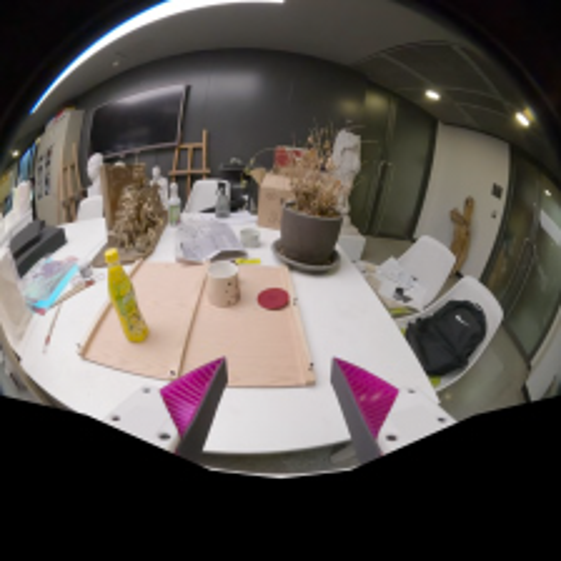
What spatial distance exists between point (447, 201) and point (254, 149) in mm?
3349

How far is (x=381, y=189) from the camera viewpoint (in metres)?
3.058

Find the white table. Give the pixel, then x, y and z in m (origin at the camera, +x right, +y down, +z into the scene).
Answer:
(376, 351), at (0.245, 0.184, 0.501)

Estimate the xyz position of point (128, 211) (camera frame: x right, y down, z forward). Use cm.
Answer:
(-59.2, -26.5, 66.9)

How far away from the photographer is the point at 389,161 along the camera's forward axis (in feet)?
9.202

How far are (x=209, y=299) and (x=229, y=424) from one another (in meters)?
0.348

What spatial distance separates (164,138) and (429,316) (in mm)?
3026

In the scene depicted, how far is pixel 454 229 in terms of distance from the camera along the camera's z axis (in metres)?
2.579

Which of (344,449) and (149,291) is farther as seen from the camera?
(344,449)

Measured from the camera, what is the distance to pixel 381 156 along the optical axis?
274.5 centimetres

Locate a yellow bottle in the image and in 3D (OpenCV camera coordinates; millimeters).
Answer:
[121,296], at (-317, 34, 349)

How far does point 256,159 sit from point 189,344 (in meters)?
2.531

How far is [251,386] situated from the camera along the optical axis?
39.4cm

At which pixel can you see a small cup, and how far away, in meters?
(224,286), 0.543 meters

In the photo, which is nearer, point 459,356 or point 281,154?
point 459,356

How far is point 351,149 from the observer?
6.569 feet

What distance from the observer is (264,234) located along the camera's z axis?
1038mm

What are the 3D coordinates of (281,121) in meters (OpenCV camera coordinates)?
(0.010, -1.932, 2.160)

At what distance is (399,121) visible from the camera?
2.389 meters

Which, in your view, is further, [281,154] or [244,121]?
[244,121]
